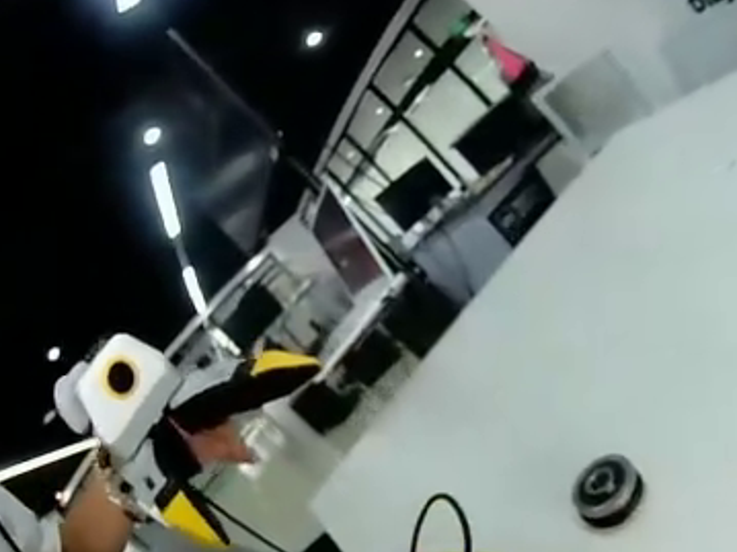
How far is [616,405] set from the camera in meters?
0.266

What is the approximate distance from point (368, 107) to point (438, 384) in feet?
13.785

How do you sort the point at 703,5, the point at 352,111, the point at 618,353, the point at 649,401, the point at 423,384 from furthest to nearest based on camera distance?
the point at 352,111 → the point at 703,5 → the point at 423,384 → the point at 618,353 → the point at 649,401

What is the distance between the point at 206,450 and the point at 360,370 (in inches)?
144.39

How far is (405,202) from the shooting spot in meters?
2.849

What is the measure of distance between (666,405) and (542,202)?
225.0cm

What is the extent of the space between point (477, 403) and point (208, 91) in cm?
67.2

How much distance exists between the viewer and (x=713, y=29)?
0.789 metres

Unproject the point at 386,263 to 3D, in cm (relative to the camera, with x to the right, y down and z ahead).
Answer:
(3.8, -2.5, 90.6)

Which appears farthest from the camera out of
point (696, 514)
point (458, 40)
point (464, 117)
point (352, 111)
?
point (352, 111)

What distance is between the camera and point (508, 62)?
2243 millimetres

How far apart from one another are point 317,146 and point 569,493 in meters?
4.978

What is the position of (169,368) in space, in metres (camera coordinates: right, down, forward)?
(-0.150, 0.061, 0.293)

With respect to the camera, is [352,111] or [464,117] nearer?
[464,117]

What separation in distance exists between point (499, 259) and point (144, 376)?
2.179m

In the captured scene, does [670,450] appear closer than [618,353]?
Yes

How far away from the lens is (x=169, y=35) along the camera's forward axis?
0.640m

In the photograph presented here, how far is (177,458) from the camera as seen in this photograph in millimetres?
287

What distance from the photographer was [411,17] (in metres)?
3.240

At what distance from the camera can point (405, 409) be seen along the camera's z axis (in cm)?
60.8

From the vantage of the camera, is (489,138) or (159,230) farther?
(159,230)

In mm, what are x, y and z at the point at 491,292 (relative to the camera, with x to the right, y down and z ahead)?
(215, 27, 741)

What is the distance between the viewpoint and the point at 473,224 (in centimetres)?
225.1
